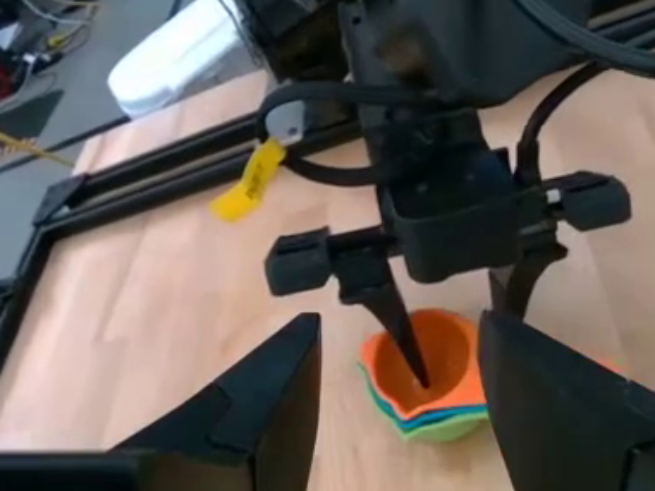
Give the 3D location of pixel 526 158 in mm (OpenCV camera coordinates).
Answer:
(93, -41, 256)

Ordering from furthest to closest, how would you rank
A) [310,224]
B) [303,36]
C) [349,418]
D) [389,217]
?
[310,224]
[303,36]
[349,418]
[389,217]

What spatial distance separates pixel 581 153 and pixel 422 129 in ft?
0.672

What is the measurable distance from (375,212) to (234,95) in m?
0.307

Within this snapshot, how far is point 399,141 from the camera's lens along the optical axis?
0.817ft

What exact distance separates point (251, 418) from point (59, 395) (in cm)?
49.4

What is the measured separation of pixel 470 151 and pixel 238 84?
50.0 cm

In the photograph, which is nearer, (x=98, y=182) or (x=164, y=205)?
(x=164, y=205)

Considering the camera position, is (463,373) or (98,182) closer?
(463,373)

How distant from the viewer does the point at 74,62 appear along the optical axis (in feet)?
11.314

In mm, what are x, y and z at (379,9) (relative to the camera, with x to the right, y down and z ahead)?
(19, -85, 199)

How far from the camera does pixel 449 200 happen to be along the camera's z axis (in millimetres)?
220

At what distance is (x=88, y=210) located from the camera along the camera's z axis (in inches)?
25.05

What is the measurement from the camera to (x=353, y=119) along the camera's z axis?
1.703 feet

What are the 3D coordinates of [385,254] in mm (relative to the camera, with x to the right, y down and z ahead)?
(29, 5, 272)

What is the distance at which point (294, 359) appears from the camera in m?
0.083

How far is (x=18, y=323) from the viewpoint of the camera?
58.7cm

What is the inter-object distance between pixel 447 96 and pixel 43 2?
4.508m

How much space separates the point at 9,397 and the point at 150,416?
0.184m

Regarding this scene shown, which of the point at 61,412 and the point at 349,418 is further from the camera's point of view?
the point at 61,412

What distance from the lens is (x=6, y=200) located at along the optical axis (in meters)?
2.852

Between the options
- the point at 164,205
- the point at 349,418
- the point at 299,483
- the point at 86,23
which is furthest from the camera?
the point at 86,23

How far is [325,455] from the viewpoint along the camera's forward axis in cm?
34.6
